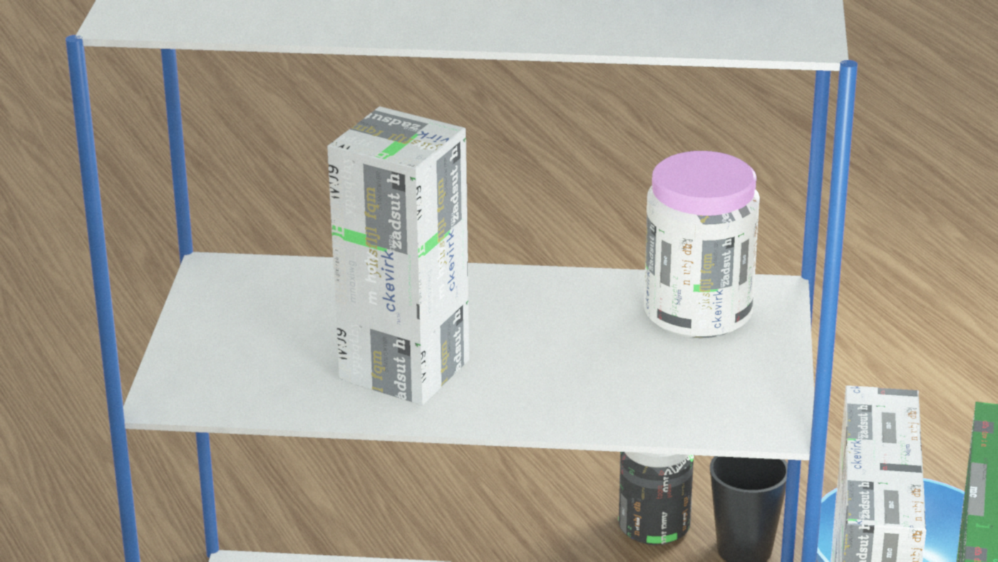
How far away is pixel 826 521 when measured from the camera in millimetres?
2035

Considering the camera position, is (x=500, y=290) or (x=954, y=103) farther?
(x=954, y=103)

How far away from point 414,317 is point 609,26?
26.9 centimetres

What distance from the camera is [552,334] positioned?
1.78 metres

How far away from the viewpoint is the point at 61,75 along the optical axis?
2.89 meters

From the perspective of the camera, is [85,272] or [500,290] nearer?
[500,290]

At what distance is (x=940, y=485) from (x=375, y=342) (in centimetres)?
62.0

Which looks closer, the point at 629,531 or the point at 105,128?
the point at 629,531

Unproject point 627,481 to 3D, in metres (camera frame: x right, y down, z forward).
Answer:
(0.114, 0.178, 2.033)

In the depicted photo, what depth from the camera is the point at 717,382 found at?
5.641 ft

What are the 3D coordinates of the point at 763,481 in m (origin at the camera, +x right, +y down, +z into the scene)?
(0.235, 0.178, 2.043)

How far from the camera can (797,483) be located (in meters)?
1.95

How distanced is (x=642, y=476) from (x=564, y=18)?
594 millimetres

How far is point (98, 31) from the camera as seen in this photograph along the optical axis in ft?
5.02

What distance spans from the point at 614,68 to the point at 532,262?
48.8 centimetres

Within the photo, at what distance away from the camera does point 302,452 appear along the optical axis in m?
2.19

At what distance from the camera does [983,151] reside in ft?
8.85

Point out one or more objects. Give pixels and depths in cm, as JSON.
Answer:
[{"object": "cup", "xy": [747, 506], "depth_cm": 198.8}, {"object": "box", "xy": [400, 253], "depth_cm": 163.6}]
